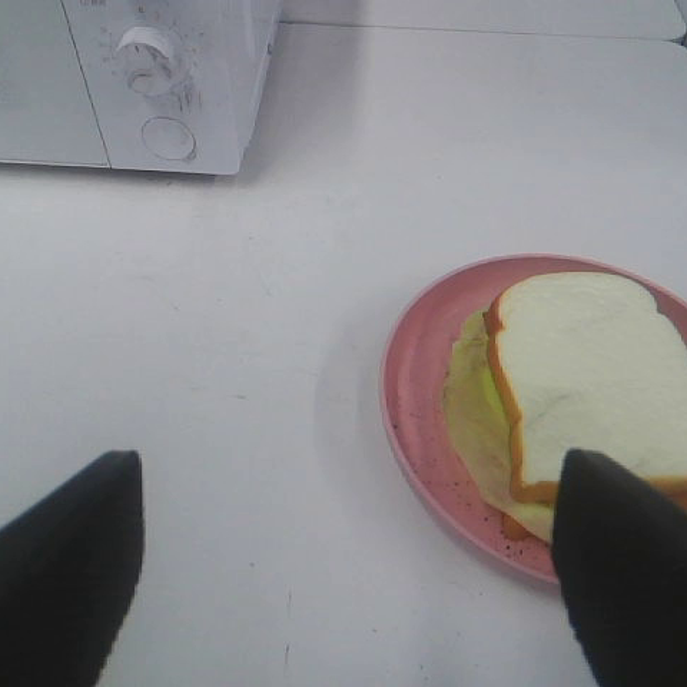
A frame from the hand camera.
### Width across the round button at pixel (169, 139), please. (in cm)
3.6

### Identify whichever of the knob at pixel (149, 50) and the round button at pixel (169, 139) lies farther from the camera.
round button

